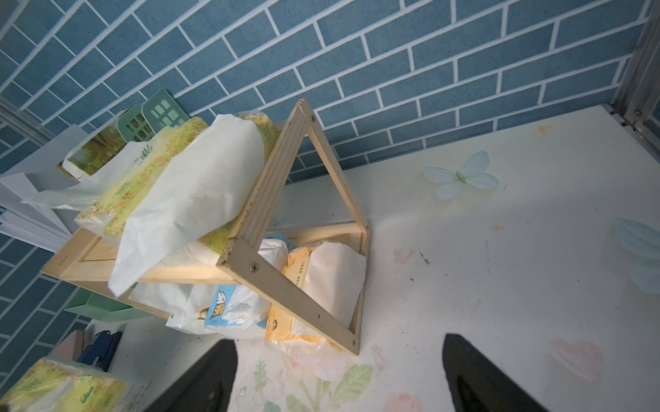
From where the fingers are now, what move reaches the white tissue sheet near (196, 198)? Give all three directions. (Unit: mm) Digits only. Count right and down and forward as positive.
(-83, -34, +64)
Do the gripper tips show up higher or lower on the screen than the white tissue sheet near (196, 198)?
lower
